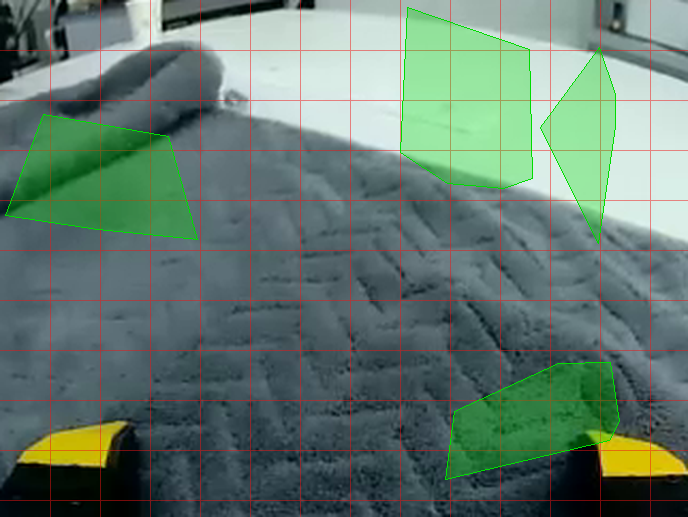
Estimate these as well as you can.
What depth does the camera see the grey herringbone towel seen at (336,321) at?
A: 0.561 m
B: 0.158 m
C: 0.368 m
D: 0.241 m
B
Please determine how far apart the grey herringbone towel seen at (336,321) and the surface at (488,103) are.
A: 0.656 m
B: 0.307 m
B
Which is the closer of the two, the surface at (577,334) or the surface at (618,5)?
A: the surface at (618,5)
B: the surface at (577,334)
B
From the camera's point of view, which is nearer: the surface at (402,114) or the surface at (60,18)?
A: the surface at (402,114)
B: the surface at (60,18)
A
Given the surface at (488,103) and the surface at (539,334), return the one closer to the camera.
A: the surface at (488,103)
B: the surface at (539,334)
B
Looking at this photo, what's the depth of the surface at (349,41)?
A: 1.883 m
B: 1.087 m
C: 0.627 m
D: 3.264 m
C
